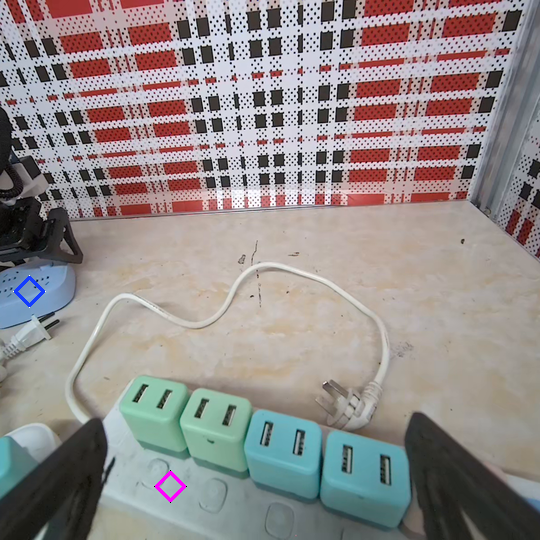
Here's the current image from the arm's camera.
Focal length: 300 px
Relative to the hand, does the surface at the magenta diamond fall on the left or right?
left
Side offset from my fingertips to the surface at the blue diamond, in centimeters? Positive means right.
-27.2
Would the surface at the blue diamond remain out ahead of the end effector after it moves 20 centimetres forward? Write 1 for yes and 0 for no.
1
